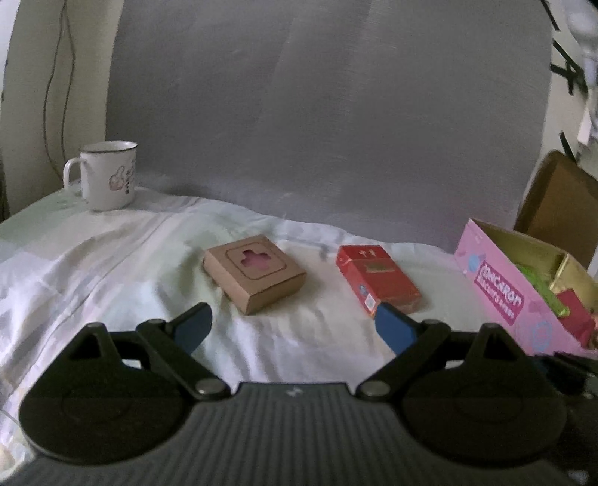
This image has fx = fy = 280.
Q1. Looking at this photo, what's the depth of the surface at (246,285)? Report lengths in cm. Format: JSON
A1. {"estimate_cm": 21.1}

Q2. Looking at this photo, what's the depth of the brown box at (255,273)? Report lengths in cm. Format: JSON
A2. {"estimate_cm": 22.6}

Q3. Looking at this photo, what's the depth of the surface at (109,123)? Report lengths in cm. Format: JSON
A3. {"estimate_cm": 38.5}

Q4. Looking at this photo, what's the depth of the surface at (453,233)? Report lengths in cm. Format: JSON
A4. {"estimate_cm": 41.6}

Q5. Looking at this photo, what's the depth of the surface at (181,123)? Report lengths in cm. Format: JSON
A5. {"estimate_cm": 38.4}

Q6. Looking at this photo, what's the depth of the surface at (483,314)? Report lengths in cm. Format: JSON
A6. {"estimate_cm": 26.5}

